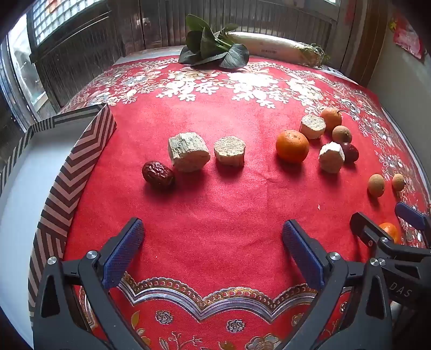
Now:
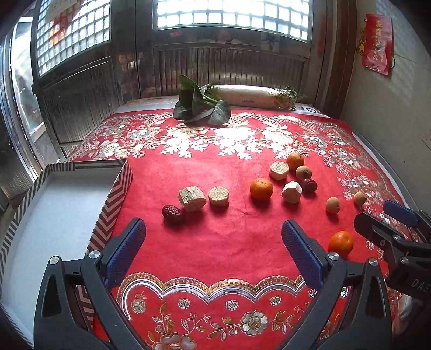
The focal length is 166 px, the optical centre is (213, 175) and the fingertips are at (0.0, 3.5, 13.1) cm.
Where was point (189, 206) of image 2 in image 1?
[182, 163]
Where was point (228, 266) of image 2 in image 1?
[236, 265]
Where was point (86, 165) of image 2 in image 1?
[65, 118]
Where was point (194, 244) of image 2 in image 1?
[185, 224]
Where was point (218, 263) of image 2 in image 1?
[221, 259]
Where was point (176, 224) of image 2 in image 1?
[161, 191]
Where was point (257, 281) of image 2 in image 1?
[278, 292]
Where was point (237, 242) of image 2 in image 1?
[254, 226]
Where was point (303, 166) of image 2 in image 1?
[343, 127]
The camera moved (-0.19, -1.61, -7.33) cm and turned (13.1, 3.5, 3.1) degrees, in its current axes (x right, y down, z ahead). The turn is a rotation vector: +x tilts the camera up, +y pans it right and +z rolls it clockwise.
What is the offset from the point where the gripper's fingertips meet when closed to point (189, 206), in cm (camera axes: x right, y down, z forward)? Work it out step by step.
Match in image 1: (182, 163)
Lens distortion: small
Corrected for the turn = (182, 163) rotated by (-13.1, -3.5, -3.1) degrees = (171, 203)
Parallax in x = 171 − 189 = -18 px
Pixels from centre = 171 − 213 = -42 px
Depth = (focal length × move right − pixels from centre × move ahead) / parallax = (166 × (-0.19) − (-42) × (-7.33)) / (-18) = (-31.54 − 307.86) / (-18) = -339.4 / (-18) = 18.9 cm
Right of the camera = (x − centre x) × depth / focal length = (189 − 213) × 18.9 / 166 = -2.7 cm
Down from the camera = (y − centre y) × depth / focal length = (206 − 175) × 18.9 / 166 = 3.5 cm
From the fingertips = (right, down, depth) − fingertips = (-2.7, 3.5, 18.9) − (0.0, 3.5, 13.1) = (-2.7, 0.0, 5.8) cm
Between the fingers? no
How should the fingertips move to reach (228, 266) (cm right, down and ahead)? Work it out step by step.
Match in image 1: (236, 265)
Lens distortion: large, but it has little effect on this depth
Corrected for the turn = (236, 265) rotated by (-13.1, -3.5, -3.1) degrees = (236, 320)
Parallax in y = 320 − 266 = 54 px
Pixels from centre = 320 − 175 = 145 px
Depth = (focal length × move down − pixels from centre × move ahead) / parallax = (166 × (-1.61) − 145 × (-7.33)) / 54 = (-267.26 − (-1062.85)) / 54 = 795.59 / 54 = 14.7 cm
Right of the camera ≈ 1.5 cm
Down from the camera ≈ 9.0 cm
From the fingertips = (right, down, depth) − fingertips = (1.5, 9.0, 14.7) − (0.0, 3.5, 13.1) = (1.5, 5.5, 1.6) cm
Between the fingers? no
